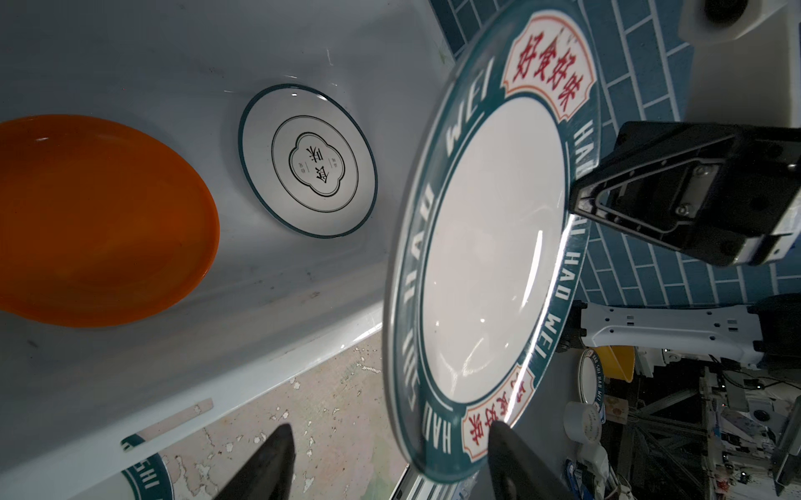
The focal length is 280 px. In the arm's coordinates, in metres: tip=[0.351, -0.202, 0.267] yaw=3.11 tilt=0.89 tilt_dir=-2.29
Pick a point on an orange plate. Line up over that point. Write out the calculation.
Orange plate: at (109, 223)
Going straight down, the gripper lands at: (386, 436)
Error right in the image ≈ -0.103 m
Error up in the image ≈ 0.111 m
Image right, in the arm's axes = (cos(yaw), sin(yaw)) = (cos(3.11), sin(3.11)) = (-1.000, 0.032)
Image up, in the arm's axes = (-sin(yaw), cos(yaw)) = (-0.032, -1.000)
Move = error right · image right + error up · image up = -0.103 · (-1.000, 0.032) + 0.111 · (-0.032, -1.000) = (0.099, -0.114) m
Target = tip + move = (0.351, -0.202) + (0.099, -0.114) = (0.450, -0.316) m
Length of the move = √(0.099² + (-0.114)²) = 0.151 m
Already lined up (within 0.02 m)? 0.151 ≥ 0.02, so no
